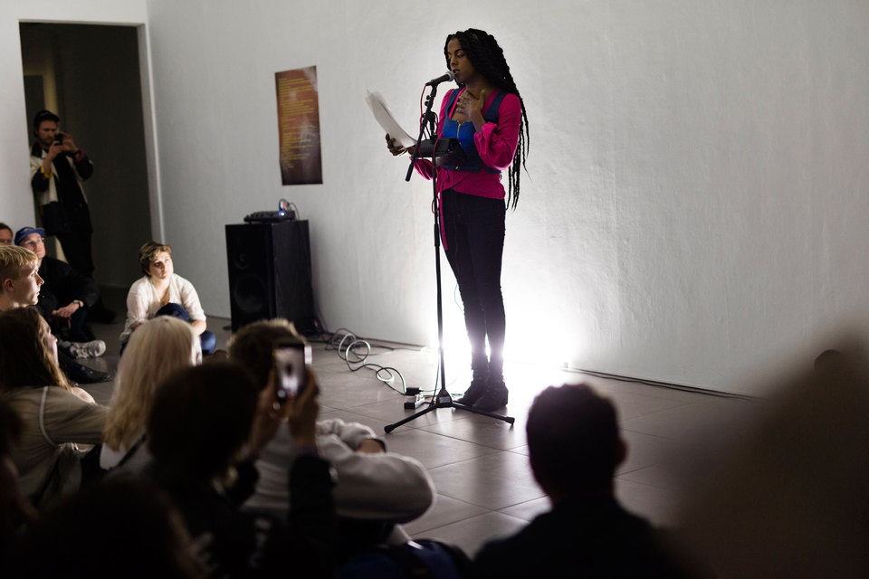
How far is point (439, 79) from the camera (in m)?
3.872
